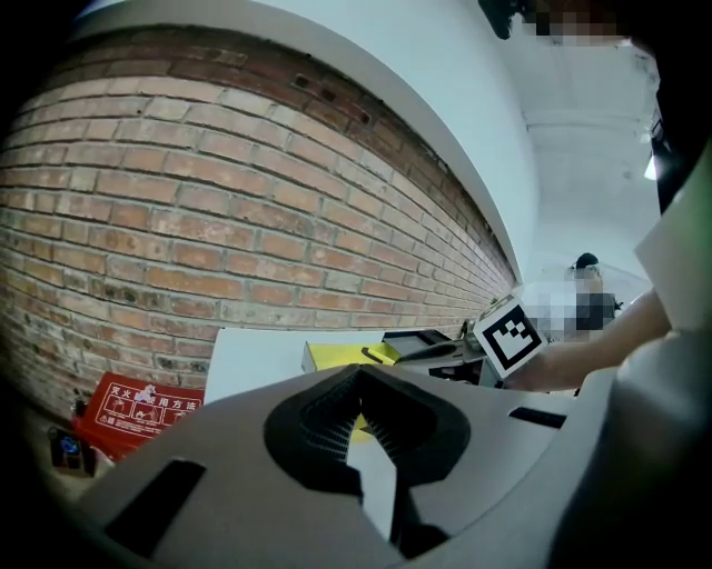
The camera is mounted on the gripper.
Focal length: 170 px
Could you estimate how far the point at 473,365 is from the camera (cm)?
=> 16 cm
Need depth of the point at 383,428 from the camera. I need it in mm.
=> 72 mm
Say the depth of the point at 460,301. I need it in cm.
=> 96 cm
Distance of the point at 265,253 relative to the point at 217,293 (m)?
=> 0.14 m
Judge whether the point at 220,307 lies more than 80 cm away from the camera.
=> No
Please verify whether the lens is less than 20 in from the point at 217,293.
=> Yes
